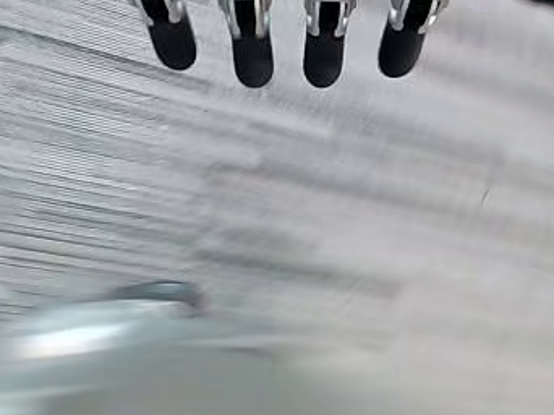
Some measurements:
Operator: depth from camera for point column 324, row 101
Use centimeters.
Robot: roughly 60.8cm
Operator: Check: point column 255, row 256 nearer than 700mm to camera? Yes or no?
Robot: yes
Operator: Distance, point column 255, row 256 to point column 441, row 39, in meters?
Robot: roughly 0.370m
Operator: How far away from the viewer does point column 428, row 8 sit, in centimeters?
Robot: roughly 15.1cm
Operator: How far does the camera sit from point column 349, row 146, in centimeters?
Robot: roughly 61.8cm
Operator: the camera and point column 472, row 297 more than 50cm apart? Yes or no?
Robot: yes
